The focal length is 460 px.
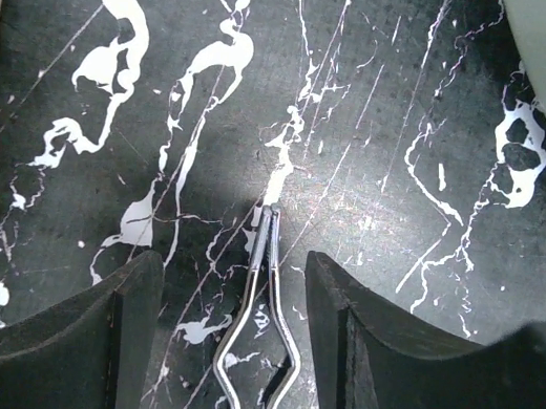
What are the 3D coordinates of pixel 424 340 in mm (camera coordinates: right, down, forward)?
(25, 22, 74)

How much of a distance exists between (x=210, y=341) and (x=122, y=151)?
82mm

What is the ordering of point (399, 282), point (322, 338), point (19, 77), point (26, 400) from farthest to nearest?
1. point (399, 282)
2. point (19, 77)
3. point (322, 338)
4. point (26, 400)

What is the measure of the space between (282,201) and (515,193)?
0.098m

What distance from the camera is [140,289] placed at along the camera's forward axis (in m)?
0.121

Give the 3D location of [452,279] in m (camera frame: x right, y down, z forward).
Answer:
(0.075, 0.031, 0.192)

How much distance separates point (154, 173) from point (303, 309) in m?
0.080

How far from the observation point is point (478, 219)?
192 mm

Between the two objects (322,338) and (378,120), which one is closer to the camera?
(322,338)

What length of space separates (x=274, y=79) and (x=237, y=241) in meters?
0.066

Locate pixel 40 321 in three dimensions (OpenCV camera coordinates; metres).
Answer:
(-0.045, 0.023, 0.086)

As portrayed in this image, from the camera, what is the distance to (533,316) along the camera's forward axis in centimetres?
19.8

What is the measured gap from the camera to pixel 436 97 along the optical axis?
187 millimetres

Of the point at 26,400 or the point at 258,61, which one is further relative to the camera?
the point at 258,61

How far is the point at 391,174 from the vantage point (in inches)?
7.35

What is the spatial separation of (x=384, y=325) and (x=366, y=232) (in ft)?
0.346

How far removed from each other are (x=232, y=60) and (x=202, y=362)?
120 mm

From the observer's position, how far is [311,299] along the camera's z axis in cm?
14.0

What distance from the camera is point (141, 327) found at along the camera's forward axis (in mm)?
124

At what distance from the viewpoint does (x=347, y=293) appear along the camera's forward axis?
104mm

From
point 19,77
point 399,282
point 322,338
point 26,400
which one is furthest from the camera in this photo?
point 399,282

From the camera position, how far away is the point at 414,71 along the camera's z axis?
18.6cm
